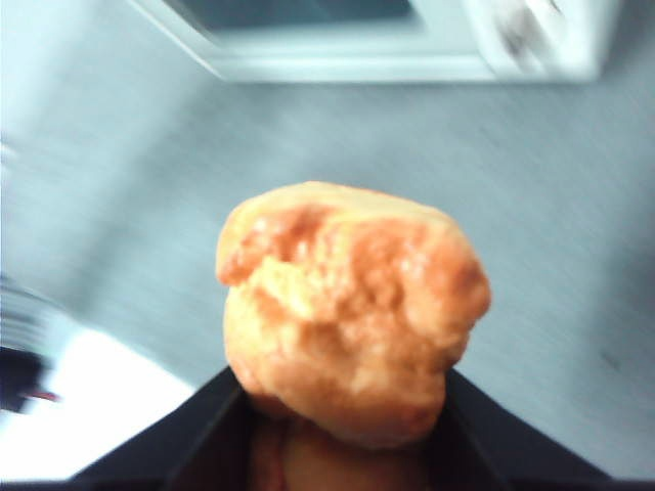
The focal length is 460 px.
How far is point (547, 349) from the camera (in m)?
0.271
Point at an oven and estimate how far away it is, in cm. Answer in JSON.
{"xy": [410, 41], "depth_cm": 31.8}
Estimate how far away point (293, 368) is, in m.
0.074
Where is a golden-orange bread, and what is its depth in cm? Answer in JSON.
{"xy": [353, 306], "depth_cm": 7.6}
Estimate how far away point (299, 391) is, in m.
0.074
